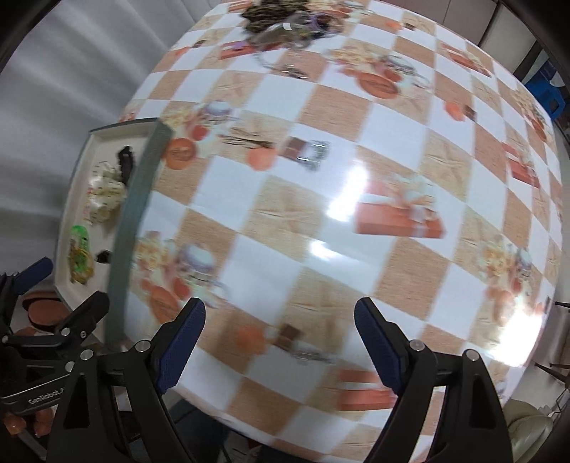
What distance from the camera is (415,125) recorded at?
0.177 meters

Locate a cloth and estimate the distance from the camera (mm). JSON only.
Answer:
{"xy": [310, 353], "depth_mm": 180}

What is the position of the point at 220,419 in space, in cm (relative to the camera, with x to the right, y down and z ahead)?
(-6.9, 20.7, 18.8)

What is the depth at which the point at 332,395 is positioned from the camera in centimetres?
17.1

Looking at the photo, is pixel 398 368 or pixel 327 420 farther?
pixel 327 420

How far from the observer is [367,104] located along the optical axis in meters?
0.189

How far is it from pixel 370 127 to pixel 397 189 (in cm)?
7.1

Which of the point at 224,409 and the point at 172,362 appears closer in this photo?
the point at 172,362

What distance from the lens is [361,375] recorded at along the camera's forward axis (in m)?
0.170

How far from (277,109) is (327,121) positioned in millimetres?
56

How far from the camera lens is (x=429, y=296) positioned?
16.6cm

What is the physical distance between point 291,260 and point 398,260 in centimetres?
9.7

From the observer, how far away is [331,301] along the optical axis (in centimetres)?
18.3

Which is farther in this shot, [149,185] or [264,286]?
[149,185]

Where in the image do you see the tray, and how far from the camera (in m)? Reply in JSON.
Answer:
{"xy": [139, 199], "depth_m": 0.214}

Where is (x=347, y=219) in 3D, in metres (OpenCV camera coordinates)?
(0.060, -0.021, 0.186)

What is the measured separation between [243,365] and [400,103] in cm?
32.7

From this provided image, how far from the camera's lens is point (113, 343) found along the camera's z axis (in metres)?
0.202

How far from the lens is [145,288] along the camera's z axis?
0.218 metres
